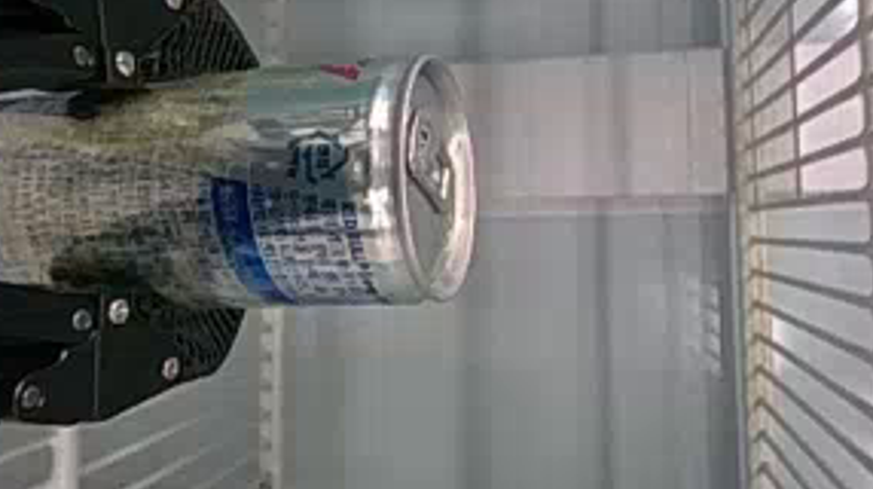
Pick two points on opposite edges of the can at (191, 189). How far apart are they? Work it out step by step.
Physical size ~ 4.4 cm
Endpoints: (185, 86), (199, 302)
Size in the image = sqrt((199 - 185)**2 + (302 - 86)**2) = 216 px
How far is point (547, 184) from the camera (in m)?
0.389
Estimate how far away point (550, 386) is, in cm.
39.3
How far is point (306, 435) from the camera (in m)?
0.416
